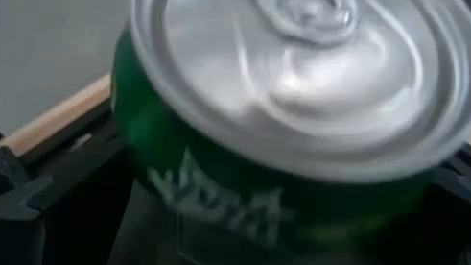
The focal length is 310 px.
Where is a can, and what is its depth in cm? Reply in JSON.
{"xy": [300, 73], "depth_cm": 6.5}
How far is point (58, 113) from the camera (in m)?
0.134
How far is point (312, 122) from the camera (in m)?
0.063
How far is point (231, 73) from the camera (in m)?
0.065
